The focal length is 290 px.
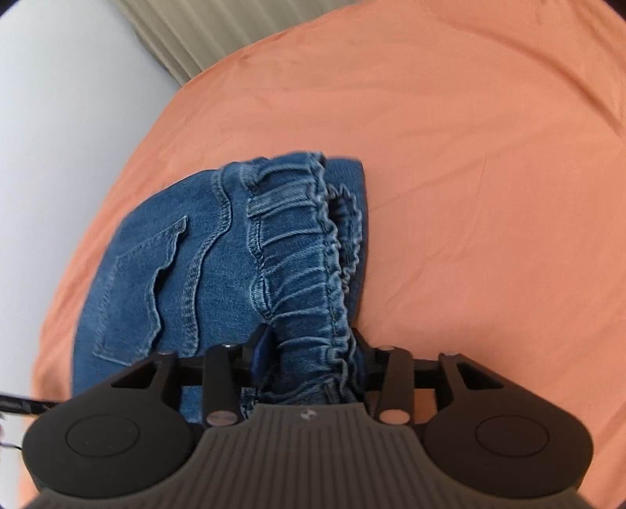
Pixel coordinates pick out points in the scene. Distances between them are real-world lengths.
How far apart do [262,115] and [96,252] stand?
13.17 inches

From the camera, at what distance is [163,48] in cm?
102.7

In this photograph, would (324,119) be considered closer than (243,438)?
No

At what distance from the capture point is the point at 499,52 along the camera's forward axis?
25.8 centimetres

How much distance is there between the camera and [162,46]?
1.02 m

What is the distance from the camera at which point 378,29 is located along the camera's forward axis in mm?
414

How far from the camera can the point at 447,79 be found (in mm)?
261

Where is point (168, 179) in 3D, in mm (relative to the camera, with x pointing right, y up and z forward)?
(-221, 132, 380)

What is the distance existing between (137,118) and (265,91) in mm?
1066

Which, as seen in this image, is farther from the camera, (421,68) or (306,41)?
(306,41)

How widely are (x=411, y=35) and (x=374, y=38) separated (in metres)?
0.07

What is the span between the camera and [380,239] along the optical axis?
0.19m

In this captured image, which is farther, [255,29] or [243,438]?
[255,29]

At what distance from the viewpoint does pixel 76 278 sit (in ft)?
1.20

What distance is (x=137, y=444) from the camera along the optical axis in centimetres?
4.4

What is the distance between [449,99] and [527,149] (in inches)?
4.27

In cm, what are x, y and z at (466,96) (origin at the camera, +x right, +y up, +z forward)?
(15.6, 17.8, 23.5)
